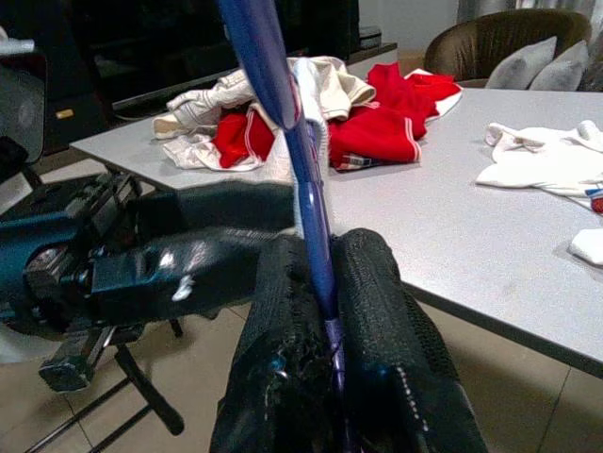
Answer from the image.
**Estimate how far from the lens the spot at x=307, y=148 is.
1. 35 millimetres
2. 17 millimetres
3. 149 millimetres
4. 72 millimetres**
4.

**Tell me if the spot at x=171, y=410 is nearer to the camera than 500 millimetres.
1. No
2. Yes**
1.

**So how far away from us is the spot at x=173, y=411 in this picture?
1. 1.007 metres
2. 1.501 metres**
1.

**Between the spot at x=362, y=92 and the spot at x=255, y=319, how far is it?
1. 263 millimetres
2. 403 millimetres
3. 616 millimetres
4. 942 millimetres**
3.

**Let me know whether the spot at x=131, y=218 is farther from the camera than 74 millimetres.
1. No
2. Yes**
2.

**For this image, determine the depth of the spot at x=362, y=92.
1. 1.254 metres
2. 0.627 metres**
2.

